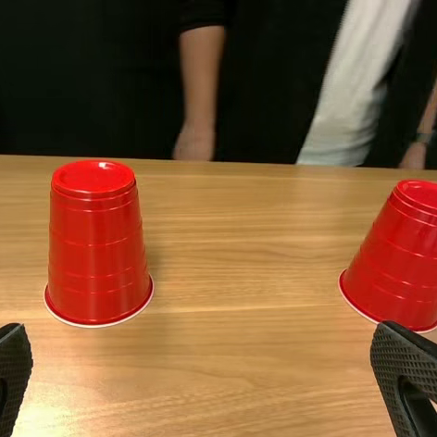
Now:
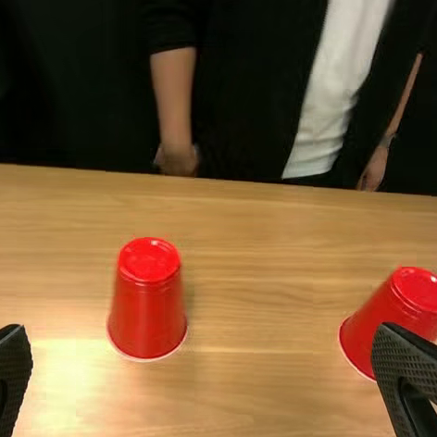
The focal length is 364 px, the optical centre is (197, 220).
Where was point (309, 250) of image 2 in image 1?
[288, 213]
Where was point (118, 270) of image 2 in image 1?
[52, 189]
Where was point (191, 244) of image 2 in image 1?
[152, 212]
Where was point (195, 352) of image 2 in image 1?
[162, 313]
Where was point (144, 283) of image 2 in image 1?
[88, 197]
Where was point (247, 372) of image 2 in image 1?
[232, 331]
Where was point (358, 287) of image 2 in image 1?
[349, 243]
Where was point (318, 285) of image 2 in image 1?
[305, 243]
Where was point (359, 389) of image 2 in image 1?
hidden
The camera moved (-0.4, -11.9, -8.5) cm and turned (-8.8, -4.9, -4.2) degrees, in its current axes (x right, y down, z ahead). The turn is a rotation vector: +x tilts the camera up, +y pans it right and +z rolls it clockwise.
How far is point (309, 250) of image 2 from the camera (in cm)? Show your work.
In image 1: (288, 213)
Lens distortion: small
With the camera's turn undone = (288, 213) rotated by (8.8, 4.9, 4.2) degrees = (326, 164)
Parallax in y = 164 - 250 = -86 px
Pixels from centre = 164 - 220 = -56 px
Depth = (focal length * move down - pixels from centre * move ahead) / parallax = (364 * (-11.9) - (-56) * (-8.5)) / (-86) = (-4331.6 - 476) / (-86) = -4807.6 / (-86) = 55.9 cm
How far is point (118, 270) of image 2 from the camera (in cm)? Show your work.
In image 1: (52, 189)
Lens distortion: small
With the camera's turn undone = (52, 189) rotated by (8.8, 4.9, 4.2) degrees = (88, 124)
Parallax in y = 124 - 270 = -146 px
Pixels from centre = 124 - 220 = -96 px
Depth = (focal length * move down - pixels from centre * move ahead) / parallax = (364 * (-11.9) - (-96) * (-8.5)) / (-146) = (-4331.6 - 816) / (-146) = -5147.6 / (-146) = 35.3 cm
